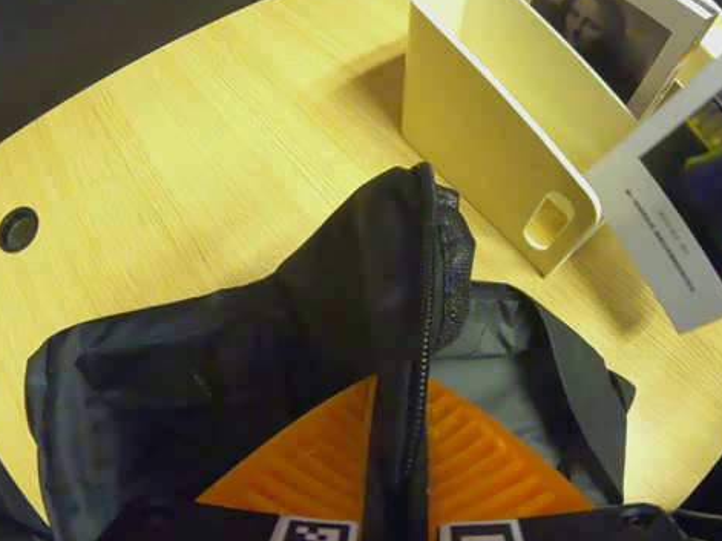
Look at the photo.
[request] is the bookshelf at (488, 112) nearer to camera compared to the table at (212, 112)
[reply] yep
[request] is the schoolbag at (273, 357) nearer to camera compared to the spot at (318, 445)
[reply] nope
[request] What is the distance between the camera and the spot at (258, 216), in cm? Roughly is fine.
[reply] I'd say 44 centimetres.
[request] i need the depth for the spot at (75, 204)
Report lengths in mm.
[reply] That's 444 millimetres.
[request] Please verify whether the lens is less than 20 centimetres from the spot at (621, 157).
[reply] nope
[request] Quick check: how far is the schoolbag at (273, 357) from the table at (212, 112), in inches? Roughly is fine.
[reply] About 12 inches, straight-line.
